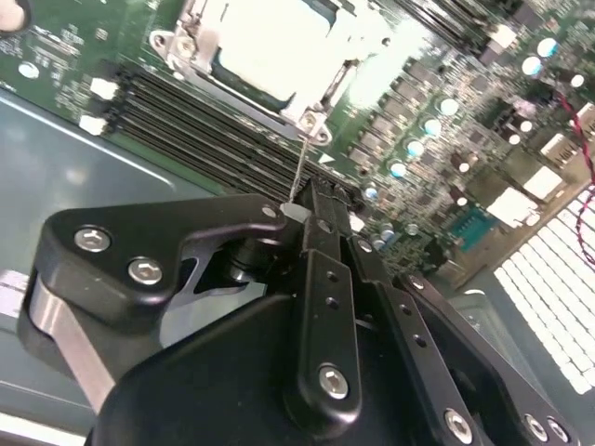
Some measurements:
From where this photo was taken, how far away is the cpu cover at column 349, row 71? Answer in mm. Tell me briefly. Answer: Depth: 180 millimetres.
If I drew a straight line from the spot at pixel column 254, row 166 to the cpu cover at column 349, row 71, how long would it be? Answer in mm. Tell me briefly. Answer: They're about 72 millimetres apart.
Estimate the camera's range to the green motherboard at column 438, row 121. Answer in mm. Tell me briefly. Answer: It's roughly 190 millimetres from the lens.
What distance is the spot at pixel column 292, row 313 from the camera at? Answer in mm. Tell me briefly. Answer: The camera is 82 millimetres from the spot at pixel column 292, row 313.
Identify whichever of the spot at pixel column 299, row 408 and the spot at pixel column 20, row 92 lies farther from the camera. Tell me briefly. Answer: The more distant is the spot at pixel column 20, row 92.
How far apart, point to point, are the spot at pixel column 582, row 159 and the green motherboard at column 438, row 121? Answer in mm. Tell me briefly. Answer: Estimated: 75 millimetres.
